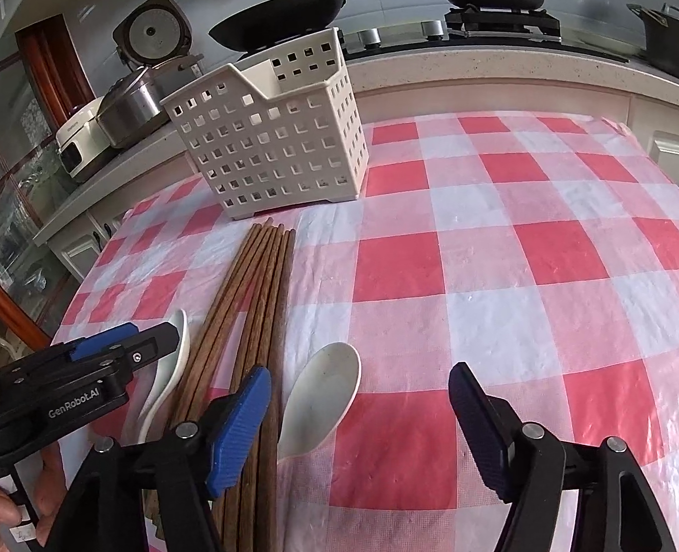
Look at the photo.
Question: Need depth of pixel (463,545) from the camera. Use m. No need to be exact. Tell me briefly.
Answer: From the viewpoint of this photo, pixel (463,545) is 0.08 m away.

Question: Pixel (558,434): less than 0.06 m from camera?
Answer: No

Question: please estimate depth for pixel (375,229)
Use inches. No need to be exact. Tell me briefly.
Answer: From where the picture was taken, pixel (375,229) is about 9 in away.

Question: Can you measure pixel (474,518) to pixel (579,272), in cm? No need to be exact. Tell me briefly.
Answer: The distance from pixel (474,518) to pixel (579,272) is 15 cm.

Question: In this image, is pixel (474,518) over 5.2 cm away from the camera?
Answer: Yes

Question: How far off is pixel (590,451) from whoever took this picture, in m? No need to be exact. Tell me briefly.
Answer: Relative to the camera, pixel (590,451) sits at a depth of 0.06 m.

